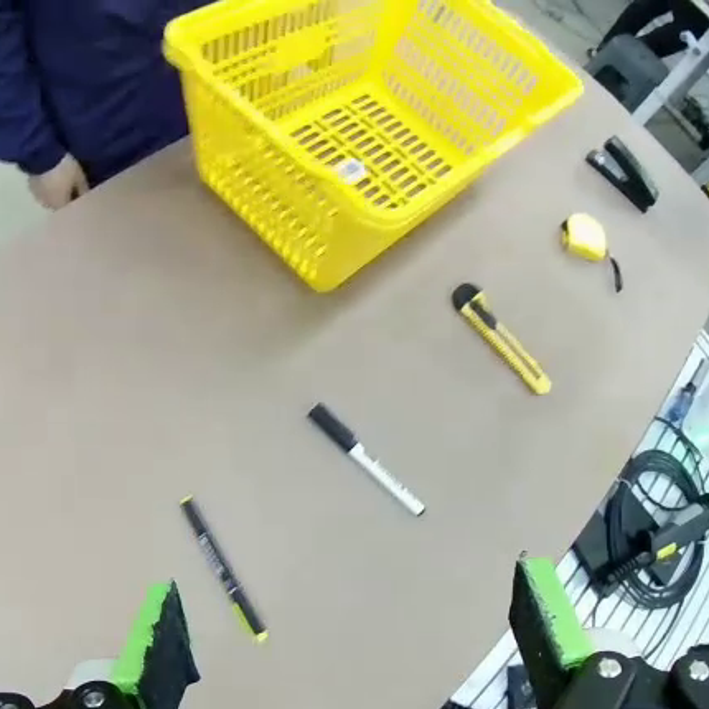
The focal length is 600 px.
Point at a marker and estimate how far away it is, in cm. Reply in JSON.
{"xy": [323, 419], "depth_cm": 53.4}
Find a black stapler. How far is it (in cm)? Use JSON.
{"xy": [614, 164], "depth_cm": 74.9}
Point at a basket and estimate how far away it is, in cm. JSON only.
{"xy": [342, 116], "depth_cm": 66.0}
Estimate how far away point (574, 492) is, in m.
0.58
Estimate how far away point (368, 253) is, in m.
0.52
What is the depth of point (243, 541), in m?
0.49
